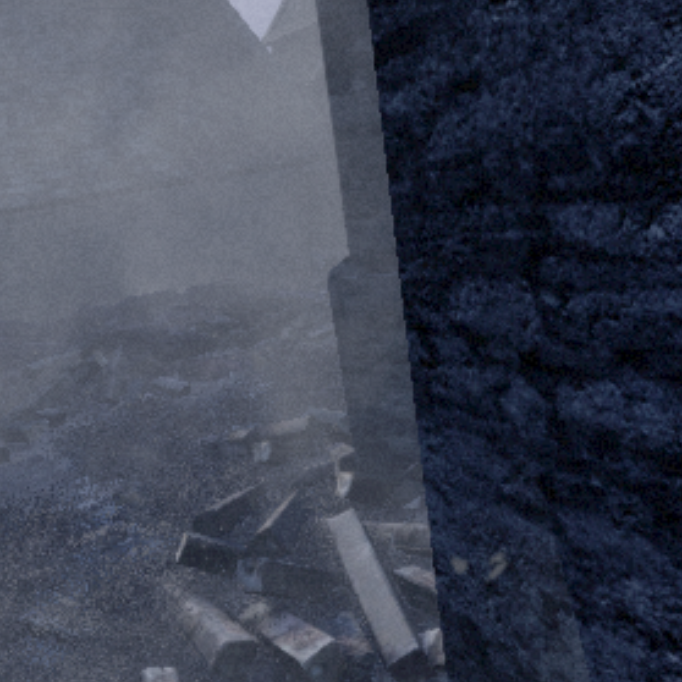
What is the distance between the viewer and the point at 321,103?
27.5 m

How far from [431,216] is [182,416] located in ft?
23.6

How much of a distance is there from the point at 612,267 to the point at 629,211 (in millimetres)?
125

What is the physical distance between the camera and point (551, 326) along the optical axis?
185 cm

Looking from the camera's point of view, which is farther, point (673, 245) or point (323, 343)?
point (323, 343)

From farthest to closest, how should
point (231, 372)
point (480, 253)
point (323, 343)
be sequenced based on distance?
point (323, 343) → point (231, 372) → point (480, 253)

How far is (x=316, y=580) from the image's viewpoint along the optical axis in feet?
17.2

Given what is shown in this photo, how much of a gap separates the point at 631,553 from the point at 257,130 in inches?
788

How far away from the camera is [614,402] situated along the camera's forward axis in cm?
175

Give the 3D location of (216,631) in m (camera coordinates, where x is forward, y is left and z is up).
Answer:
(4.59, 0.75, -1.71)

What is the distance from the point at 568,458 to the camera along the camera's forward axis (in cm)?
191

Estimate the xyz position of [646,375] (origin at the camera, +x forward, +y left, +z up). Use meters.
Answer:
(1.66, -0.60, -0.07)

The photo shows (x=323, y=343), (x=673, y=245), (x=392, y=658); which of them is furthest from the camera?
(x=323, y=343)

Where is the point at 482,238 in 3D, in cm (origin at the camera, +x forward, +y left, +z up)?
(198, -34, 26)

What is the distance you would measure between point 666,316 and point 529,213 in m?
0.39

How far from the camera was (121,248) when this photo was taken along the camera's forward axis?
1850cm

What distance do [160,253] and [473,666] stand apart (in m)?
17.6

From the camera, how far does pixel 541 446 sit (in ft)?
6.50

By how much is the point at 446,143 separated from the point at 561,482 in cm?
88

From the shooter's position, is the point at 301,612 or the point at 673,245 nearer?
the point at 673,245

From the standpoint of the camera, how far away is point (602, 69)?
1564 mm

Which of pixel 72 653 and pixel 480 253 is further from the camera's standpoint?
pixel 72 653

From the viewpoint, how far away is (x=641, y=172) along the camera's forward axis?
155cm
